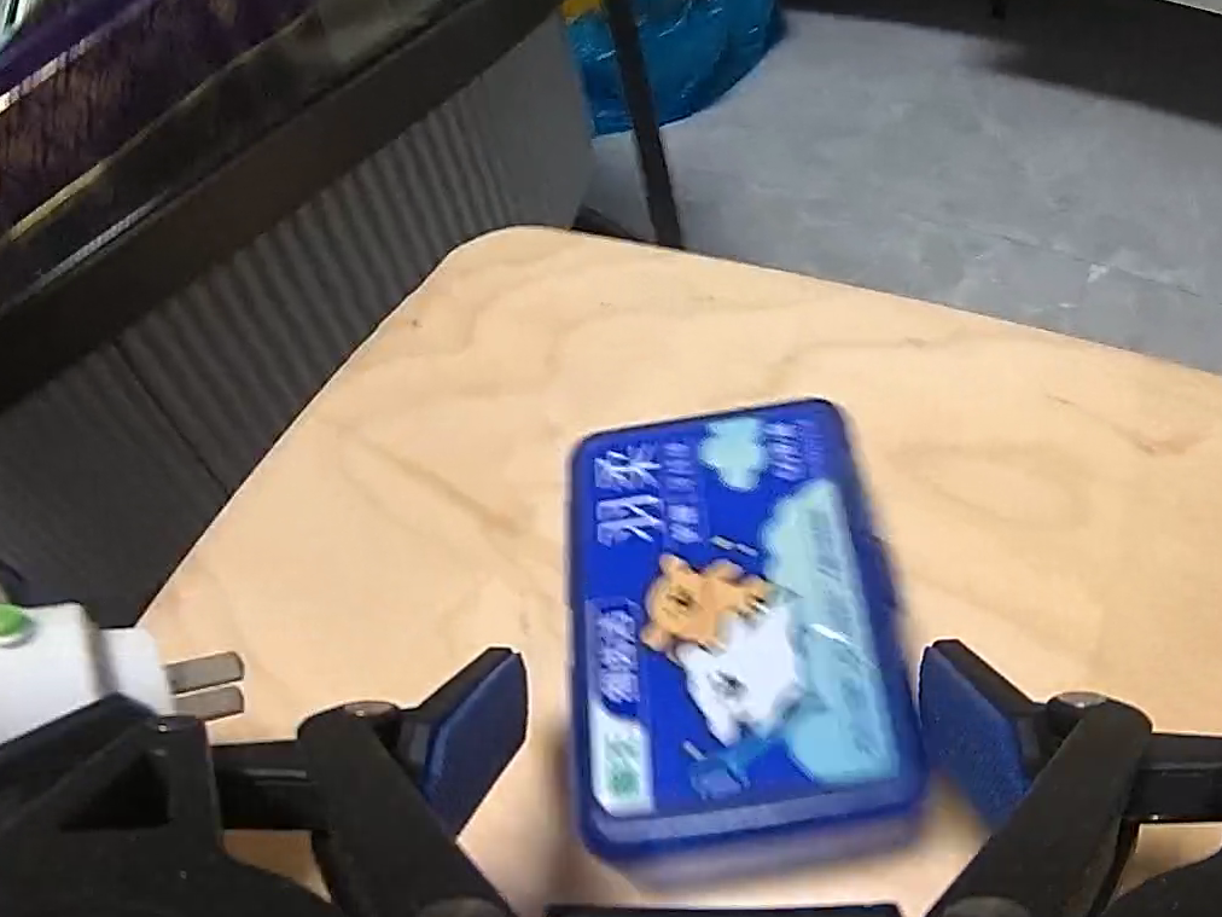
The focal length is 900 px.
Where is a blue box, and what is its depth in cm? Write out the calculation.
Location: (740, 691)
Opposite edges: (573, 667), (894, 615)
Apparent span = √((894 − 573)² + (667 − 615)²) = 325 px
Actual span ≈ 4.7 cm
Depth = focal length × actual span / apparent span = 900 × 4.7 / 325 = 13.0 cm
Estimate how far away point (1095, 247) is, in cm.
84.6
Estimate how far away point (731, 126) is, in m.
1.050
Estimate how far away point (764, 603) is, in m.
0.130
